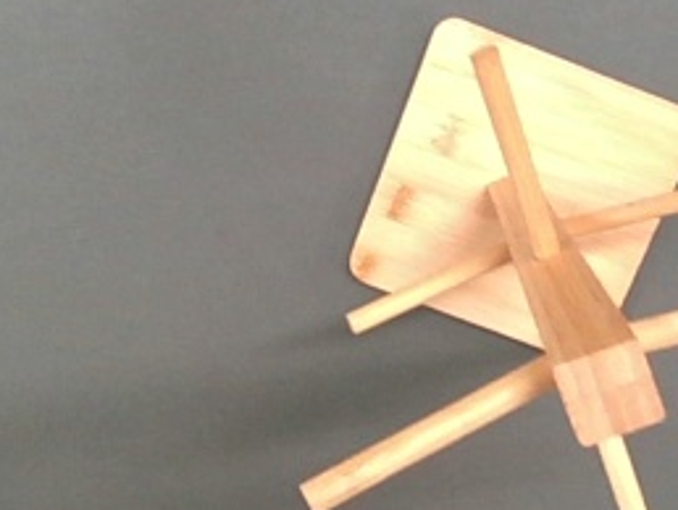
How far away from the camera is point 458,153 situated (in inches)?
23.32

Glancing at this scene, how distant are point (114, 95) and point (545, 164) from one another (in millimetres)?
254

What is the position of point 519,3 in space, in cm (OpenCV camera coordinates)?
(10.2, -14.1, 58.1)

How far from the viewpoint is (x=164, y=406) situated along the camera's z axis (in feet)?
2.127

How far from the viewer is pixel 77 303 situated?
638 mm

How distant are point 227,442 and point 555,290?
35.9cm

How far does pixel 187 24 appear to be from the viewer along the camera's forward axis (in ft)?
1.963

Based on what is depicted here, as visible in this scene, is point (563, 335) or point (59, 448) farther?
point (59, 448)

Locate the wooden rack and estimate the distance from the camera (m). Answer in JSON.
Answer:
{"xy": [563, 290], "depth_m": 0.336}

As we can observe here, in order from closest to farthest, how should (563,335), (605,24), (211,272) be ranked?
(563,335) < (605,24) < (211,272)

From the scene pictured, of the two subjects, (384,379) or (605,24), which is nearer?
(605,24)

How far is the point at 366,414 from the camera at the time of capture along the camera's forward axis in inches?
25.14

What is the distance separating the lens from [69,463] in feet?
2.172

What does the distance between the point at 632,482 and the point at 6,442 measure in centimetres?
43.2

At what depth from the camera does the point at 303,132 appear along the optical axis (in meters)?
0.605

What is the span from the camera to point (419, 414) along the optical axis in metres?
0.636

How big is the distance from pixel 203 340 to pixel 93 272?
0.079m

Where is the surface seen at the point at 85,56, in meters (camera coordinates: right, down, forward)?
(-0.146, -0.113, 0.607)
